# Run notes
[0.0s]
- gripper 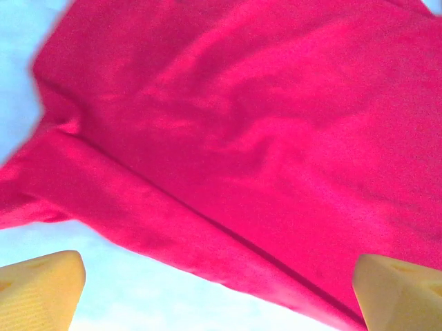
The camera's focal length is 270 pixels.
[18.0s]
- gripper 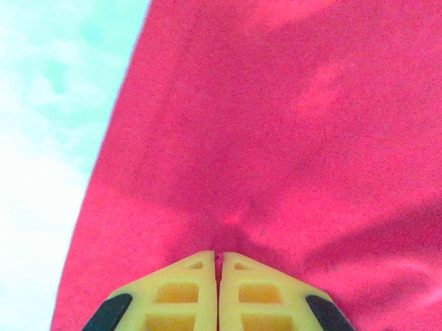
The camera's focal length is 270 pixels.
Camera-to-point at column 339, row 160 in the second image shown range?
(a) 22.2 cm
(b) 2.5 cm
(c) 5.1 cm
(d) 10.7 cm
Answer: d
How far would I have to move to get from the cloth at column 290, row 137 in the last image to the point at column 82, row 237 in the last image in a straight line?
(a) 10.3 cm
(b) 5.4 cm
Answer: a
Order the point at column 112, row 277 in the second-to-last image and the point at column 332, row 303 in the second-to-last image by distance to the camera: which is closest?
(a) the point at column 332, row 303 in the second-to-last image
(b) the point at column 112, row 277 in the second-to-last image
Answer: b
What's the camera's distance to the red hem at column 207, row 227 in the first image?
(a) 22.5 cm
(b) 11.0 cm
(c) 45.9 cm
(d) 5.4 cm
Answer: a
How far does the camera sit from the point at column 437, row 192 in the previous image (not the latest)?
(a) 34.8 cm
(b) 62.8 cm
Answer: a
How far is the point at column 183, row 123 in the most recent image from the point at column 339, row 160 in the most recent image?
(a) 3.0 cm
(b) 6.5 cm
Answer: b
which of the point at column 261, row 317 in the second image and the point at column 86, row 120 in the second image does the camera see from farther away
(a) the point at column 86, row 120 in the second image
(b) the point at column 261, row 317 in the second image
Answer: a
